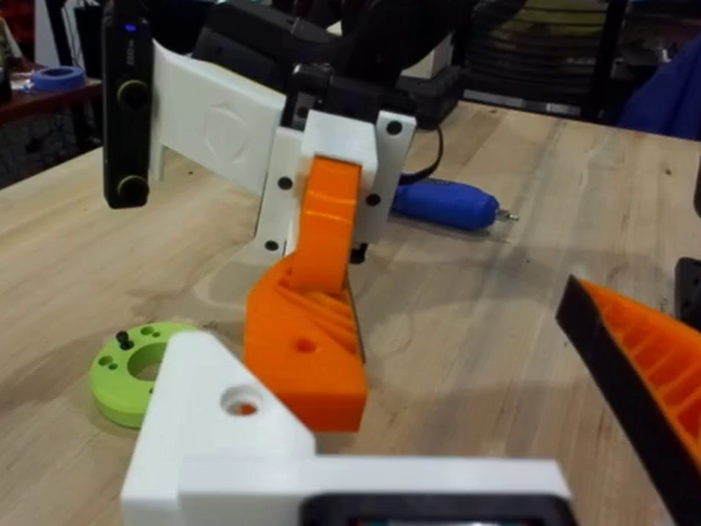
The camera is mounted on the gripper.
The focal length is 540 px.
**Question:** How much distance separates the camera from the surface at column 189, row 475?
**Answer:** about 8.6cm

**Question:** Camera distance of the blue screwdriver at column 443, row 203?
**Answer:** about 56.0cm

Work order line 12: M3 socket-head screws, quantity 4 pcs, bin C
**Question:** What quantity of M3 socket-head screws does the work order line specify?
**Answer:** 4 pcs

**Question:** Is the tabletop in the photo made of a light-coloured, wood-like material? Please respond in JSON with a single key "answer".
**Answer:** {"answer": "yes"}

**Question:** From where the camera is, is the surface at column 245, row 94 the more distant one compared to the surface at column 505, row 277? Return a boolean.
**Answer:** false

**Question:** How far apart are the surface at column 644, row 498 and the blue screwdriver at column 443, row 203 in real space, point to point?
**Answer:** about 31.2cm

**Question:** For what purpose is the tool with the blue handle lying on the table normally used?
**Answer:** Driving screws

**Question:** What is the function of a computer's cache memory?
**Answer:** It stores frequently used data so that the processor can access it quickly.

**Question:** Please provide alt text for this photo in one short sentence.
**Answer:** A robotic gripper with white, black and orange parts is positioned over a wooden table.

